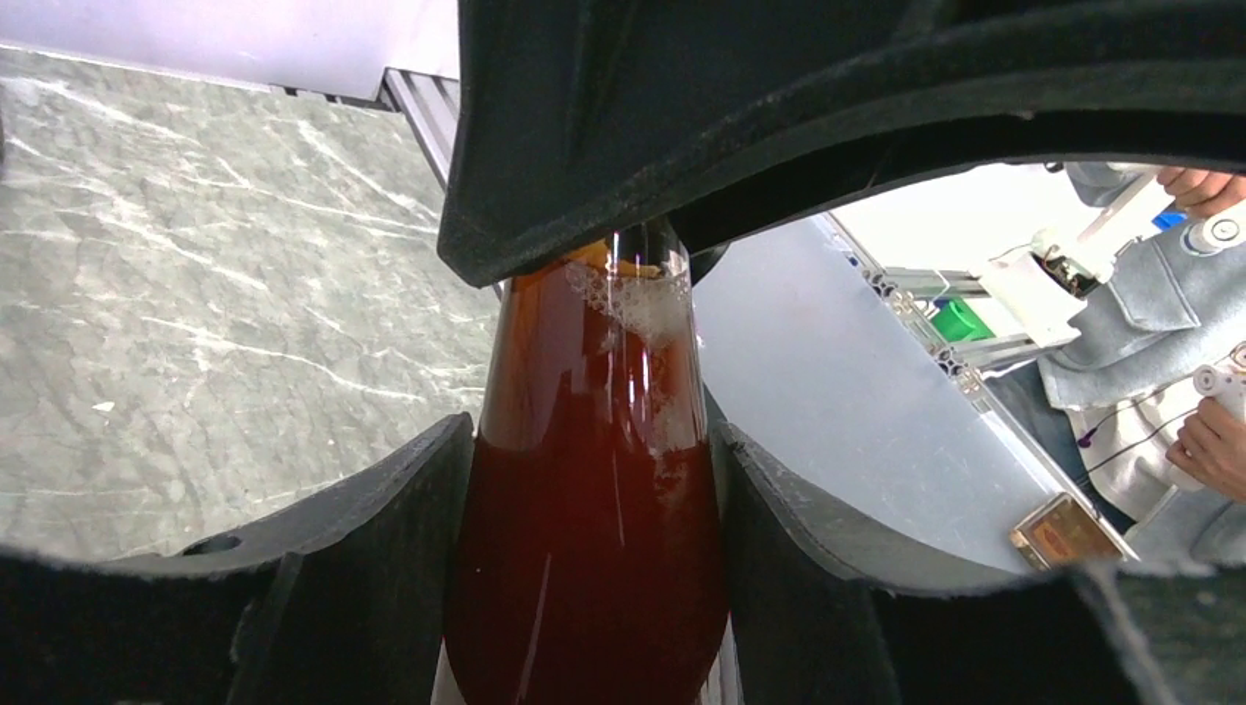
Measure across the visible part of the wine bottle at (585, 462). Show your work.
True size ~ 4.3 cm
Opposite edges: (473, 462), (710, 462)
Apparent size = 710 - 473 = 237 px
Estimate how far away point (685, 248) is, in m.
0.122
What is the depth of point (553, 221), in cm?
9.3
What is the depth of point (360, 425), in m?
0.313
